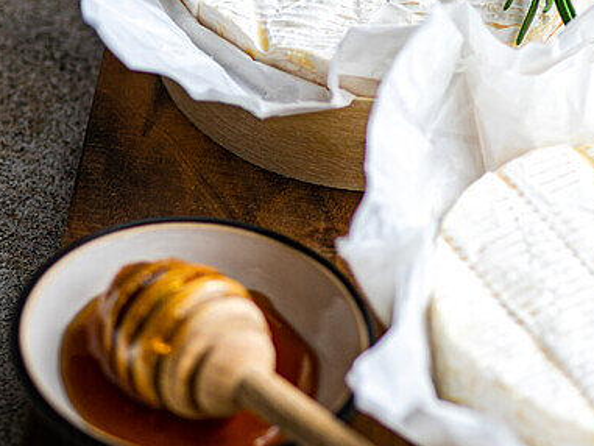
Depth reading at the small ceramic bowl at (228, 254), in cm? Just the number. 59.6
What's the distance to the wooden honey dipper from the camera position, in cm? Just the number. 55.0
How much is the distance from the small ceramic bowl at (228, 254) to the wooden honey dipper at (236, 368), in cm? Just the number. 5.0
